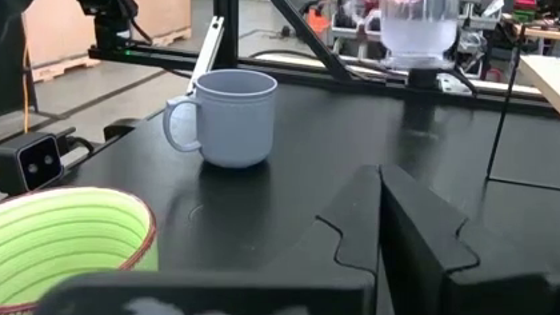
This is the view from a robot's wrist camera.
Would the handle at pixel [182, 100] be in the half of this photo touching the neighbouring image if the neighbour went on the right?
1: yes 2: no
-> 2
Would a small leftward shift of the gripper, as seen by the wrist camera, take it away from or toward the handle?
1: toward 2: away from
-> 1
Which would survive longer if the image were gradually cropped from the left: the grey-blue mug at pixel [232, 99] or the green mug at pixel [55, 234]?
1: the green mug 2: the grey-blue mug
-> 2
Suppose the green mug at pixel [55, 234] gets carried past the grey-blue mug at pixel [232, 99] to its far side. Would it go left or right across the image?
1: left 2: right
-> 2
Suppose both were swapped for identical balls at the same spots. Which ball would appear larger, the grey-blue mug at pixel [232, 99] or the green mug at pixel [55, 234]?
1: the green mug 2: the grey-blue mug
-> 1
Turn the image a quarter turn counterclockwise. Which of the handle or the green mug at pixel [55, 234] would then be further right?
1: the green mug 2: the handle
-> 1
